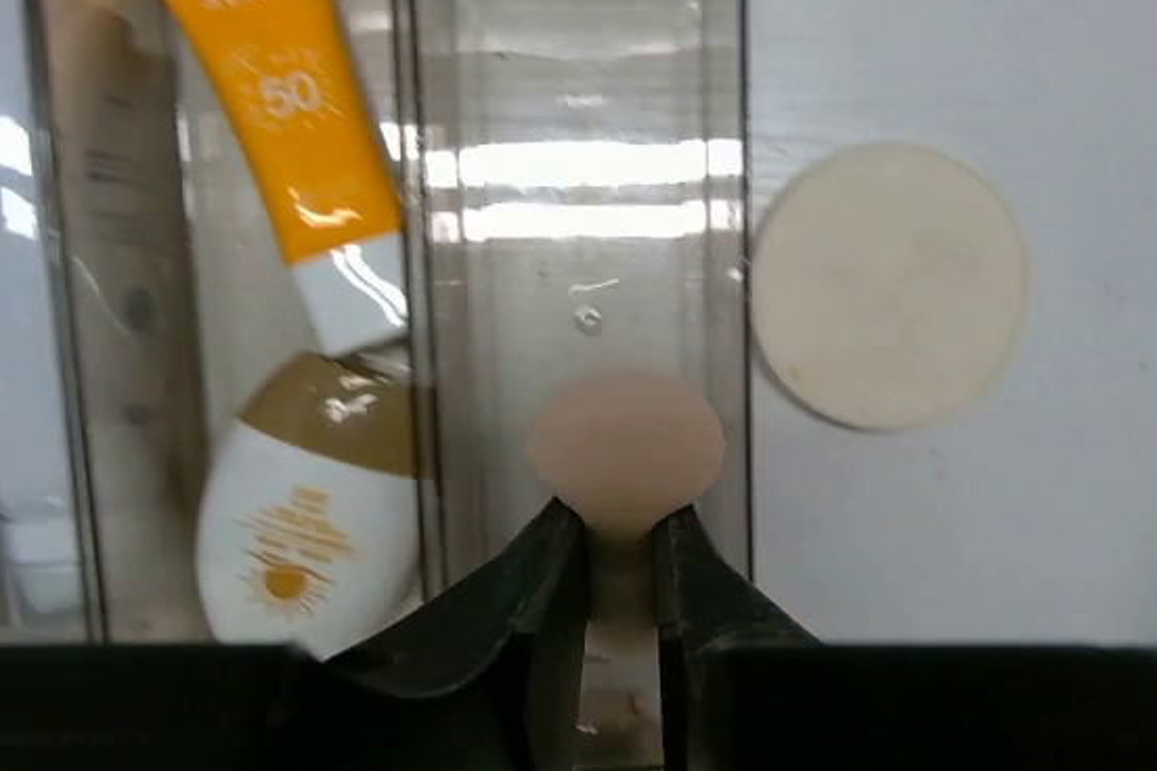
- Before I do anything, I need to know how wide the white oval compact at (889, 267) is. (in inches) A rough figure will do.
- 3in.
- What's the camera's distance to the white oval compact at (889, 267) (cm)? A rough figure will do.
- 25cm.
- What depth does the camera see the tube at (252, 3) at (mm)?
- 217mm.
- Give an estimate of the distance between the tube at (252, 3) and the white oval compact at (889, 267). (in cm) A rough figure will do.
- 19cm.
